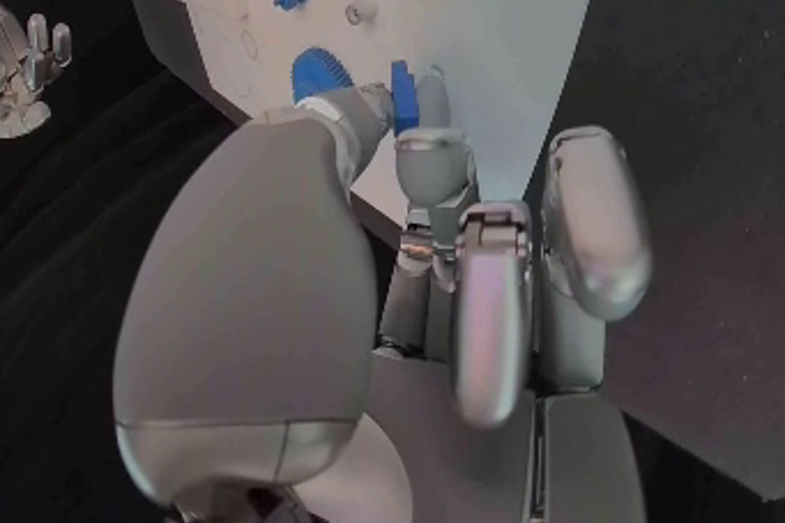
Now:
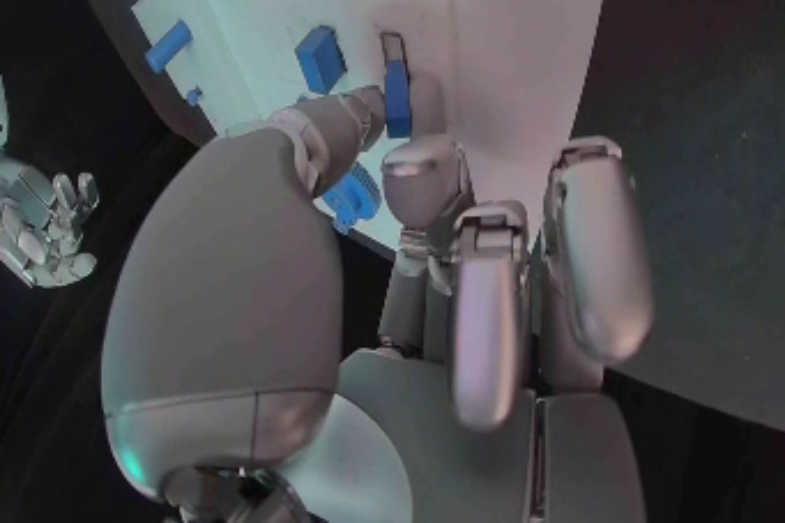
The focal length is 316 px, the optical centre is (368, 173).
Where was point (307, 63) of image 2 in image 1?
out of view
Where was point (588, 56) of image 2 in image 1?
out of view
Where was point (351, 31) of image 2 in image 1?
out of view
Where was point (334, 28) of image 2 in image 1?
out of view
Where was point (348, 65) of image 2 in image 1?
out of view
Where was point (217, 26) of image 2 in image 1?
out of view
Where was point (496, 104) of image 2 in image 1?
out of view
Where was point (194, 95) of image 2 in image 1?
out of view
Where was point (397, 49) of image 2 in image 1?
out of view
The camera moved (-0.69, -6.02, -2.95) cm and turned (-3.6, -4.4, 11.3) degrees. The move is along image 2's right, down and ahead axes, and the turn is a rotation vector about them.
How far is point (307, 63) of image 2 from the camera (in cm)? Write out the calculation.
Same point in image 1: out of view, so can't triangulate
Depth by eye ≈ 14.1 cm
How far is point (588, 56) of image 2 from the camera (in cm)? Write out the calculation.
Same point in image 1: out of view, so can't triangulate
Depth by eye ≈ 8.9 cm
